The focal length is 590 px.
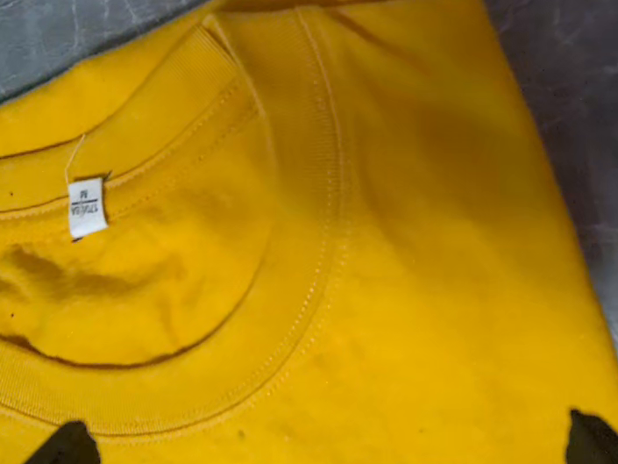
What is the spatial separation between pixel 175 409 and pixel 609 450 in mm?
142

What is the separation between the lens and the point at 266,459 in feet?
0.646

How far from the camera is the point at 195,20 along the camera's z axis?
6.68 inches

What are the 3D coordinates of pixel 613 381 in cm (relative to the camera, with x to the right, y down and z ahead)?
(7.9, 3.4, 16.0)

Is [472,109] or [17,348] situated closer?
[472,109]

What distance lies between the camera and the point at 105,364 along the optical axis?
209 millimetres

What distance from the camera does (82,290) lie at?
0.667ft

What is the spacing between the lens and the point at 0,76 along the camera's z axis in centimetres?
20.6

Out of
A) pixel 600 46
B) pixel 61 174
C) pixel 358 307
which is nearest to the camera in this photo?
pixel 600 46

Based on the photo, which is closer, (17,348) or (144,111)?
(144,111)

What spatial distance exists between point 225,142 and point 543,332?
0.329ft

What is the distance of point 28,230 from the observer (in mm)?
205

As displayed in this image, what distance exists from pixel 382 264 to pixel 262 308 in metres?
0.040

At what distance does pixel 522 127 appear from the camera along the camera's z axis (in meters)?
0.151

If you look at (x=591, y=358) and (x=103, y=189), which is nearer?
(x=591, y=358)

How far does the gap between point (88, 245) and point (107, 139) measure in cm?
3.4

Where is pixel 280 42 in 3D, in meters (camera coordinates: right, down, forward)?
(-0.008, -0.051, 0.162)

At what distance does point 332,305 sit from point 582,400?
70 mm

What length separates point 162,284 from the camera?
19.4cm

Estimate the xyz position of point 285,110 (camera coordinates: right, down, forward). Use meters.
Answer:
(-0.007, -0.033, 0.166)

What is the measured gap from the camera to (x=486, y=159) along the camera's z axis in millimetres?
154

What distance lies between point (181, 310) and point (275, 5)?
0.094 meters

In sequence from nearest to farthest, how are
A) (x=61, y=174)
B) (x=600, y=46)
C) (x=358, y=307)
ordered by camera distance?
(x=600, y=46) < (x=358, y=307) < (x=61, y=174)
